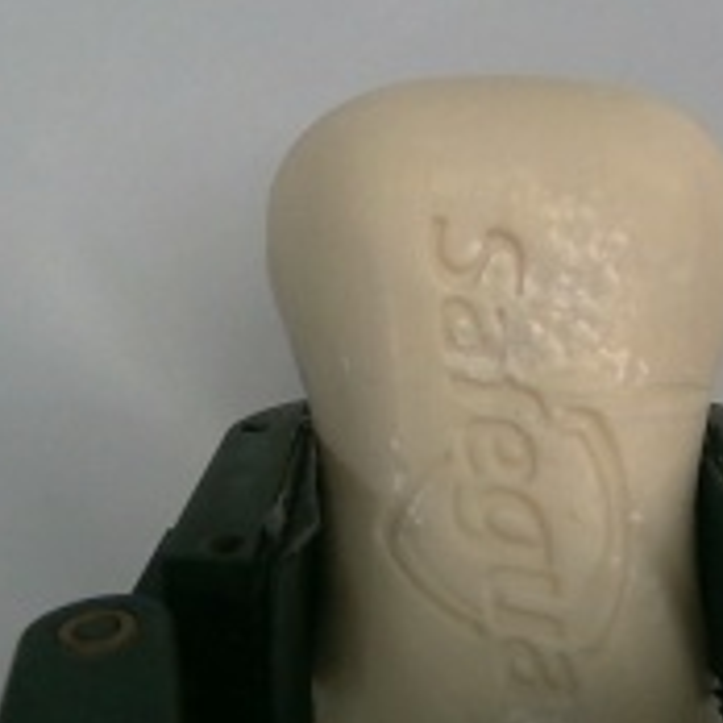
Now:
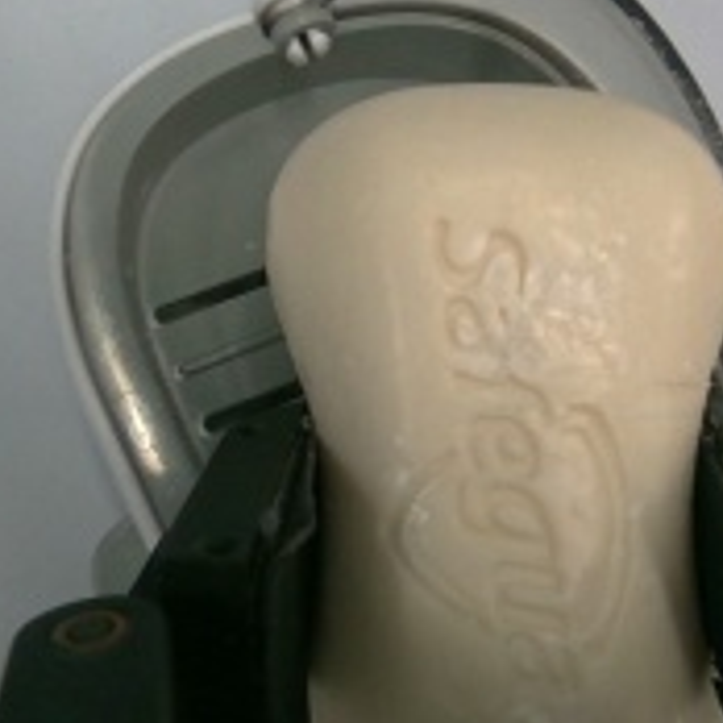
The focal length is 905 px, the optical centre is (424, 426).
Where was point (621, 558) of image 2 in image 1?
moved
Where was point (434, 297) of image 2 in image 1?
moved
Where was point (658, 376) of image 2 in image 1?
moved
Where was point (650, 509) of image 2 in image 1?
moved
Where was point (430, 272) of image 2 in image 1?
moved
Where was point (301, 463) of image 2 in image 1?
on the gripper
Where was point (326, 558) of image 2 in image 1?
on the gripper
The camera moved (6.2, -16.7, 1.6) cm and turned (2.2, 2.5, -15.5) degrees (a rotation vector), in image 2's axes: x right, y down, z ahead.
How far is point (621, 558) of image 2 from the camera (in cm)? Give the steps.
Match in image 1: it moved, so can't triangulate
Estimated depth: about 8.4 cm
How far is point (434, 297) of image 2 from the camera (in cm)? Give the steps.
Match in image 1: it moved, so can't triangulate
Estimated depth: about 8.3 cm
